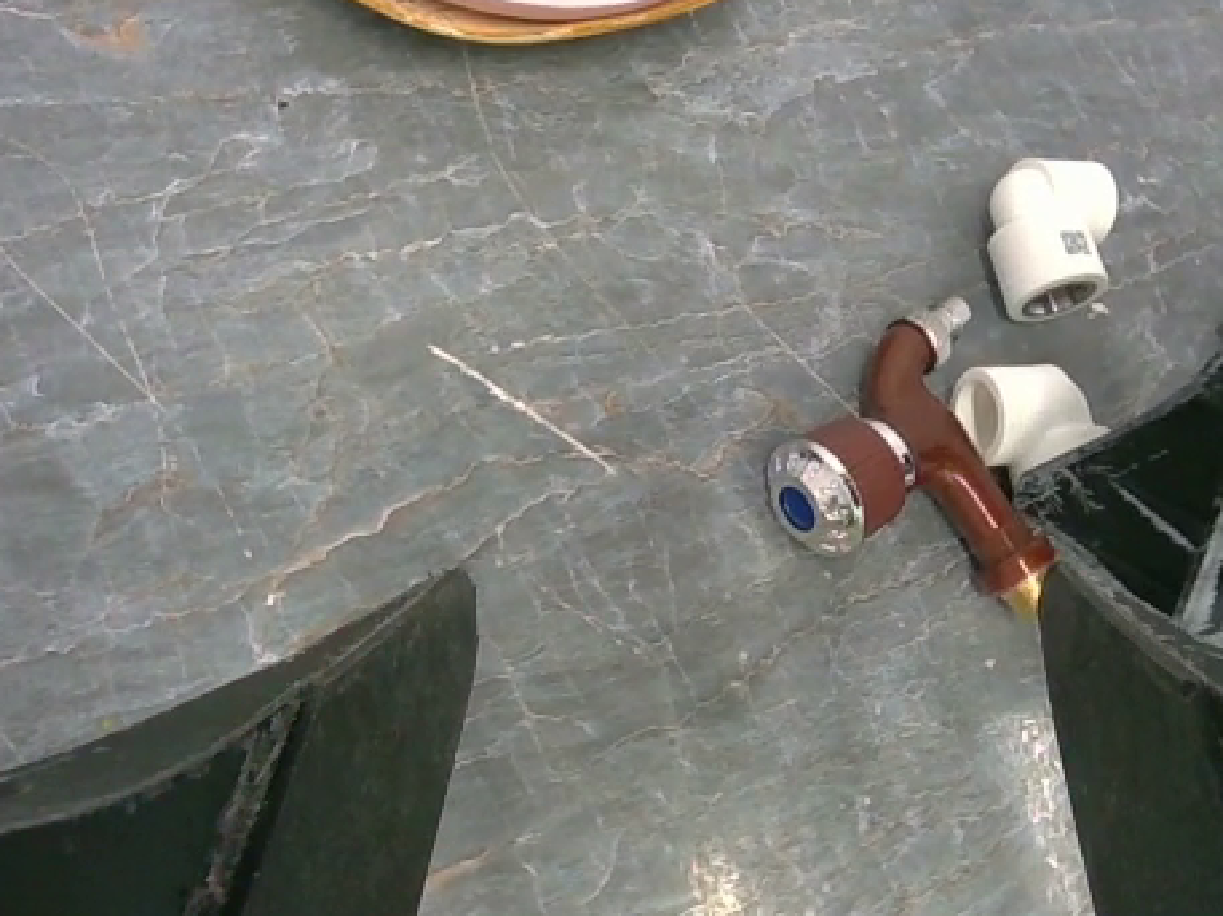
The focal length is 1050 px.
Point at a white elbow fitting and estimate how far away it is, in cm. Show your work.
Position in the image: (1055, 207)
Edge pixels: (1048, 316), (1056, 161)
Size in the image = sqrt((1056 - 1048)^2 + (316 - 161)^2) = 155 px
Real size: about 5.7 cm
Distance from the camera = focal length * real size / size in the image = 1050 * 5.7 / 155 = 38.6 cm
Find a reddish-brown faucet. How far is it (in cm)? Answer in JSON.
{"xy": [841, 483], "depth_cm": 30.8}
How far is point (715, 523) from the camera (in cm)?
33.0
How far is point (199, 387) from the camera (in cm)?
29.1
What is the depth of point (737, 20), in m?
0.40
